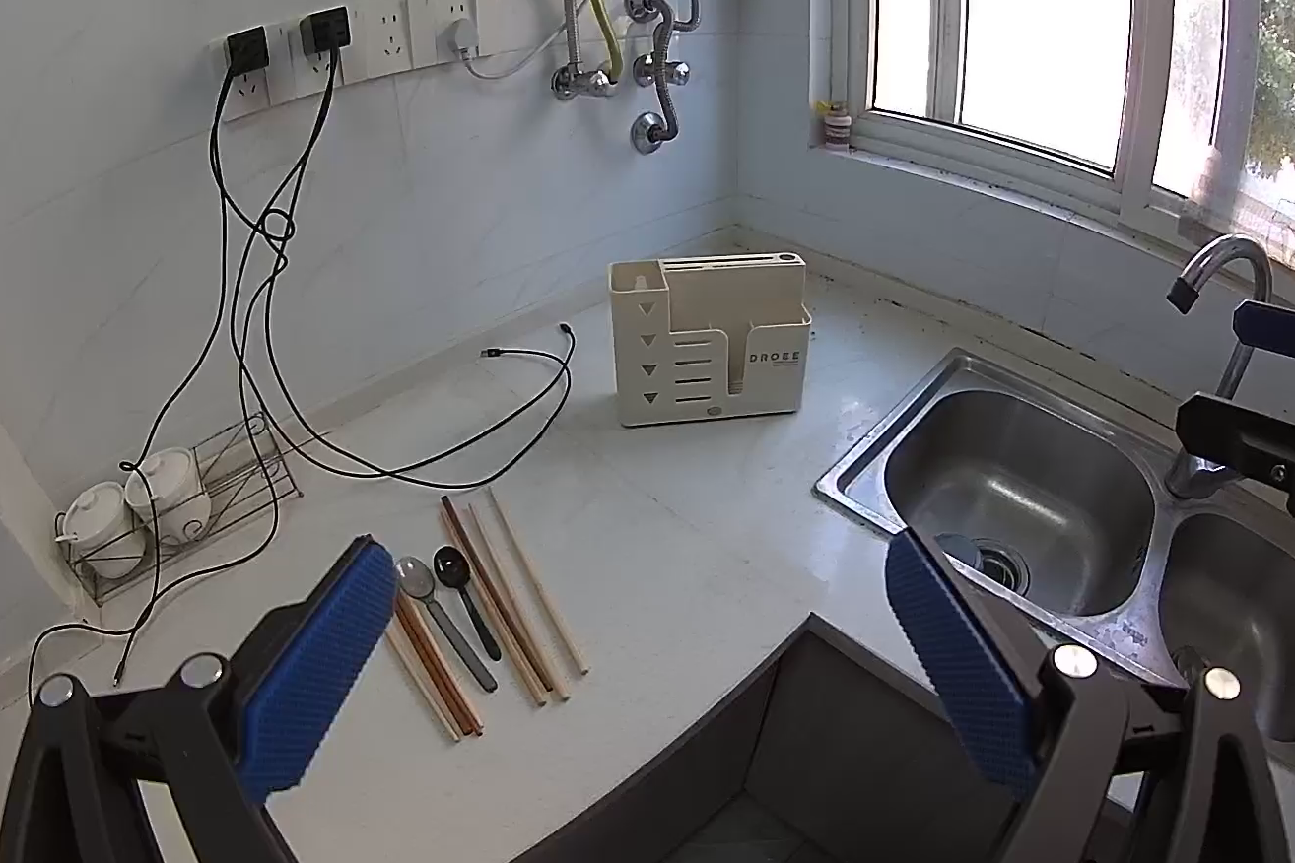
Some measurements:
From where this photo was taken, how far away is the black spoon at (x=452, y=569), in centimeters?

The depth is 50.5 cm.

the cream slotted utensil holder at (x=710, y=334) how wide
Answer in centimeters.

Roughly 20.7 cm.

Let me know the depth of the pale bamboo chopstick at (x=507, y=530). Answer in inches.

Approximately 22.0 in.

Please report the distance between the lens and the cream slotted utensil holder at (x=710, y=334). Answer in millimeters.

The cream slotted utensil holder at (x=710, y=334) sits about 621 mm away.

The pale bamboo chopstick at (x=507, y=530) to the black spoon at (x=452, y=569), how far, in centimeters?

roughly 7.1 cm

